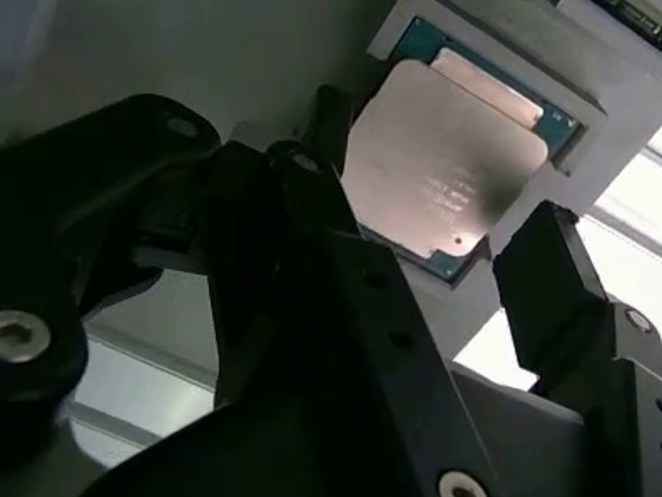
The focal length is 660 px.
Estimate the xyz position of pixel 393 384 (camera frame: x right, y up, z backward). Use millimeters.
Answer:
(7, -14, -71)

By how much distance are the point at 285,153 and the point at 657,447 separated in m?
0.073

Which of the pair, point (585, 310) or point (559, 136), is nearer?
point (585, 310)

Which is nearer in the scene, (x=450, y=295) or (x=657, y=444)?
(x=657, y=444)

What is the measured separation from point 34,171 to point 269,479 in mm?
49

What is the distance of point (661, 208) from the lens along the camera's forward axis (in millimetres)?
180

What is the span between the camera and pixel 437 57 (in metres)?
0.144

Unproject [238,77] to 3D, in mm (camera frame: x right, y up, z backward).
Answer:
(-23, 42, -164)

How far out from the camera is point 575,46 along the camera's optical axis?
150 millimetres

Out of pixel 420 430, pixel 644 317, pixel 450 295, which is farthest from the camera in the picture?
pixel 450 295

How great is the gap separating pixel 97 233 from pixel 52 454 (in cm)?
3.4

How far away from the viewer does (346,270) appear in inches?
3.39

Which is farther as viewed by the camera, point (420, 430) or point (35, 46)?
point (35, 46)

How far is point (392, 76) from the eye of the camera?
14.5 centimetres

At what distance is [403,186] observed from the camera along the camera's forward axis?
0.159m

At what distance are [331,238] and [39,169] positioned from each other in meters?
0.038

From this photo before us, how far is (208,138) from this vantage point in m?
0.108

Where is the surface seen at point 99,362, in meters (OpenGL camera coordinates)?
(-0.076, -0.037, -0.228)

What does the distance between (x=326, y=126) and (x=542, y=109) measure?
53 mm

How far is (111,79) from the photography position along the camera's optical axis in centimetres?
16.7

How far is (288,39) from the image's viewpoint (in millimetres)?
157

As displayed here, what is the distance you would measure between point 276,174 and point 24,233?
0.043 metres

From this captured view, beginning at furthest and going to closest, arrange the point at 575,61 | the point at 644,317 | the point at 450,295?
the point at 450,295
the point at 575,61
the point at 644,317
